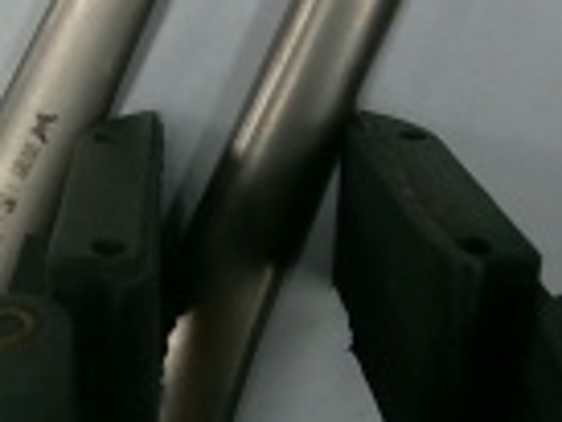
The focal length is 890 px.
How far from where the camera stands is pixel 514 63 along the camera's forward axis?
110 millimetres

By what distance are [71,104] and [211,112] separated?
1.6 cm

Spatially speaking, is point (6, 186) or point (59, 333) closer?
point (59, 333)

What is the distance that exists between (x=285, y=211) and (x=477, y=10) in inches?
1.36

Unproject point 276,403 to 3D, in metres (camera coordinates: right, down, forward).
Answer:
(-0.001, 0.025, 0.120)

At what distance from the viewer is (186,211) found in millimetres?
98

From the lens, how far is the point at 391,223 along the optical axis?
0.083 m

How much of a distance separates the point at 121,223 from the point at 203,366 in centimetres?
3.0

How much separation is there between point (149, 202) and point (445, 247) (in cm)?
2.6

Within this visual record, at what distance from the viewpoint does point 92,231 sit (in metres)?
0.074

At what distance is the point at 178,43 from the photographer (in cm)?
10.3

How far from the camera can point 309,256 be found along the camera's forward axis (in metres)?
0.102

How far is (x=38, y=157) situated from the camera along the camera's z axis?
0.316 feet

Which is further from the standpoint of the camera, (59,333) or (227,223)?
(227,223)

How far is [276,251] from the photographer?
98mm

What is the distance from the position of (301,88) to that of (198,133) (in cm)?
1.2

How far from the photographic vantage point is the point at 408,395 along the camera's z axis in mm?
81

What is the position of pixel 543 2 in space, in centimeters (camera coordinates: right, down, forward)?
(3.1, -2.5, 10.8)

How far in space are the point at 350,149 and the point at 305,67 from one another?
0.039 feet

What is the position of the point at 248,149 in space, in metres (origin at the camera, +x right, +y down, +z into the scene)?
(-0.004, -0.007, 0.096)
